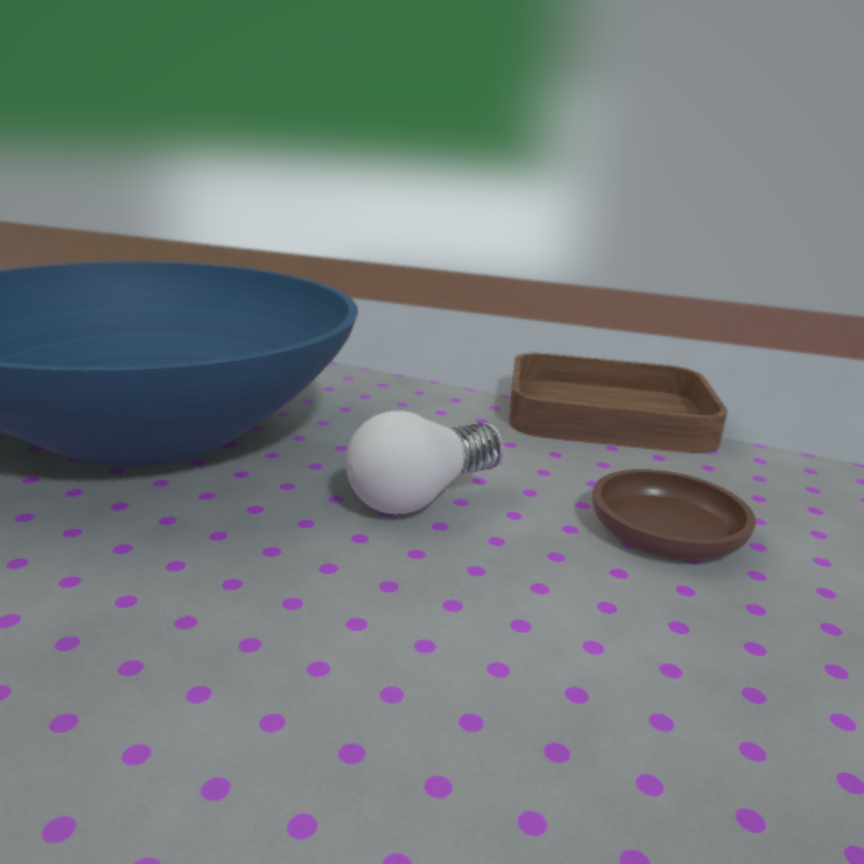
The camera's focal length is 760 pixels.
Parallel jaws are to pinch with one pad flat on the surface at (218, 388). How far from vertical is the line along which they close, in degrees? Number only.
60
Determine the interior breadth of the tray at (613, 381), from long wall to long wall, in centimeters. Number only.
6.9
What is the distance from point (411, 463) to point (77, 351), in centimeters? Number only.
18.3
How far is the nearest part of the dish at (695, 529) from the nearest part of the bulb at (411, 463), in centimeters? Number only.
3.2
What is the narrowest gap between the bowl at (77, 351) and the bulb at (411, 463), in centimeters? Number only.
2.8
